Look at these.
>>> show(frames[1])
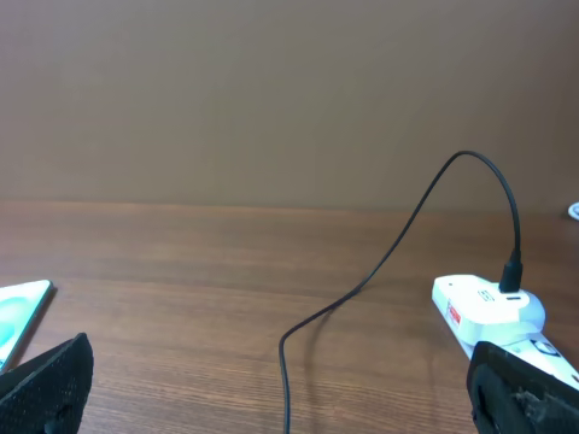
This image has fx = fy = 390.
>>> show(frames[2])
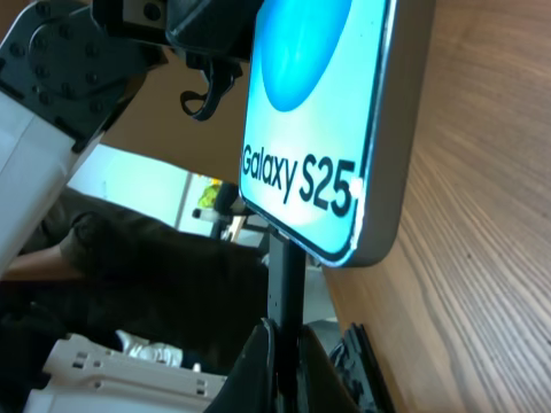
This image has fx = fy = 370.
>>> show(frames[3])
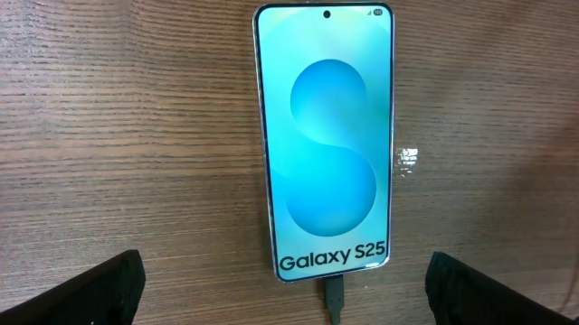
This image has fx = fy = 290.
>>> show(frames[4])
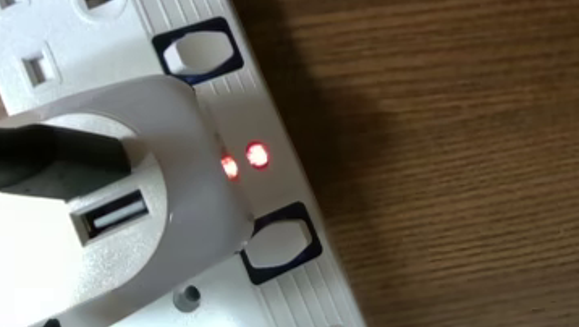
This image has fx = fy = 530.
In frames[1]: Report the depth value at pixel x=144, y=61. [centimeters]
57.8 cm
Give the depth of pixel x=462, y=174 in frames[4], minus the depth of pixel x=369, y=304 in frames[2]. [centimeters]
-36.6 cm
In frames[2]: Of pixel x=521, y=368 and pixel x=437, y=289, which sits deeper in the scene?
pixel x=437, y=289
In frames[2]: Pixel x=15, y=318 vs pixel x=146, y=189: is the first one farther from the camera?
no
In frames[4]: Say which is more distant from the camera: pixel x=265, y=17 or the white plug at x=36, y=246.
pixel x=265, y=17
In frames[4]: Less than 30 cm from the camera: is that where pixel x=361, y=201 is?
yes
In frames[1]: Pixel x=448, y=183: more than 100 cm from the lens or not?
no
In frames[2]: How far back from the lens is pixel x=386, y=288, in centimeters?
49.0 cm
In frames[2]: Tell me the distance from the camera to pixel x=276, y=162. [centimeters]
8.5 cm
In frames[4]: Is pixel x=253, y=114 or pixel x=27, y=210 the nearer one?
pixel x=27, y=210
